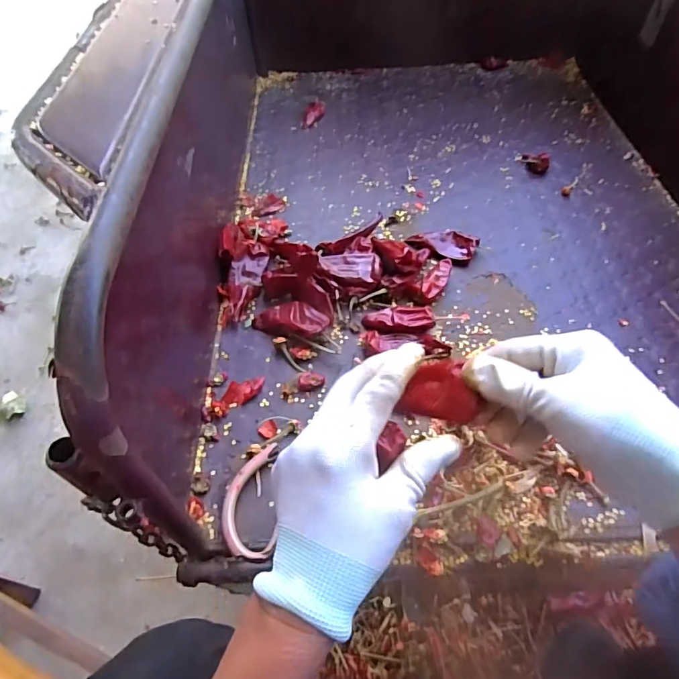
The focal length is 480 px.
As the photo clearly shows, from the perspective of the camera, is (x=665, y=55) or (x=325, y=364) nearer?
(x=325, y=364)

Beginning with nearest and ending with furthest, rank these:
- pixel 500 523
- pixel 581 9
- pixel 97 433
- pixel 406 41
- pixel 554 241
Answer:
pixel 97 433
pixel 500 523
pixel 554 241
pixel 581 9
pixel 406 41

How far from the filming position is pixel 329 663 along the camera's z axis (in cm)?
61.0

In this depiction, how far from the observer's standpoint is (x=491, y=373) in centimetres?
28.4

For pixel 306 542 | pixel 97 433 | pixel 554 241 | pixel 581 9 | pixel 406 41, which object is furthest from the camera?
pixel 406 41

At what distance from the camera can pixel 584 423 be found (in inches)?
9.92

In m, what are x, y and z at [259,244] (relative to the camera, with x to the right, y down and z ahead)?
(-0.088, -0.104, 0.523)

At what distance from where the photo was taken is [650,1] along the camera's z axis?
0.603 meters

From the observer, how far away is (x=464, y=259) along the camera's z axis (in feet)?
1.708

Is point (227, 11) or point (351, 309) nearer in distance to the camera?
point (351, 309)

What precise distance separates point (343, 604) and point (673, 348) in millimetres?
396

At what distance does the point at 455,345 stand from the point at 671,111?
415mm

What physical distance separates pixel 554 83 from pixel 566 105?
0.068 meters

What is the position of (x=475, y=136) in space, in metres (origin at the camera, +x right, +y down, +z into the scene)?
(0.195, -0.291, 0.683)

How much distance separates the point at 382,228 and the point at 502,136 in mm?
269

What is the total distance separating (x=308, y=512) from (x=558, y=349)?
169mm

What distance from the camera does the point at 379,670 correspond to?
57.9 centimetres

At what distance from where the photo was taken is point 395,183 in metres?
0.617

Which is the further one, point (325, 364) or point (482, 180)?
point (482, 180)

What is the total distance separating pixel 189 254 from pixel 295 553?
42.2 centimetres

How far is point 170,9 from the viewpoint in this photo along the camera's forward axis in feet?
1.366

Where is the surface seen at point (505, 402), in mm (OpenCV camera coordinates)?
(98, 37, 280)

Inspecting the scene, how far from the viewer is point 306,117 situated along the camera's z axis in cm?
71.4
